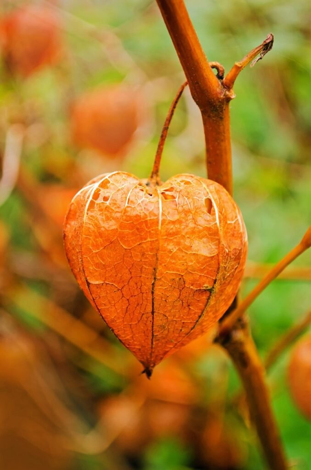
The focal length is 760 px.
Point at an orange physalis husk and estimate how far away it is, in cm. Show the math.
Location: (156, 257)
Opposite edges: (113, 173), (197, 336)
Span in pixels = √((197 − 113)² + (336 − 173)²) = 183 px
Physical span ≈ 4.5 cm
Depth = focal length × physical span ÷ span in pixels = 760 × 4.5 ÷ 183 = 18.7 cm
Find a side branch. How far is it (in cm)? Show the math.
Location: (247, 60)
Opposite edges: (223, 84), (273, 37)
Span in pixels = √((273 − 223)² + (84 − 37)²) = 69 px
Physical span ≈ 1.7 cm
Depth = focal length × physical span ÷ span in pixels = 760 × 1.7 ÷ 69 = 18.7 cm
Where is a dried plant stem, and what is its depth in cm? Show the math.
Location: (163, 135)
Opposite edges: (152, 181), (185, 81)
Span in pixels = √((185 − 152)² + (181 − 81)²) = 105 px
Physical span ≈ 2.8 cm
Depth = focal length × physical span ÷ span in pixels = 760 × 2.8 ÷ 105 = 20.3 cm
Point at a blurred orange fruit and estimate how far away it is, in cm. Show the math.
Location: (108, 120)
Opposite edges: (76, 144), (140, 93)
Span in pixels = √((140 − 76)² + (144 − 93)²) = 82 px
Physical span ≈ 5.2 cm
Depth = focal length × physical span ÷ span in pixels = 760 × 5.2 ÷ 82 = 48.2 cm
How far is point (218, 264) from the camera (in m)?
0.185
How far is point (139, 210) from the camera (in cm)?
18.6
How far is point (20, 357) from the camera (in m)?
0.436
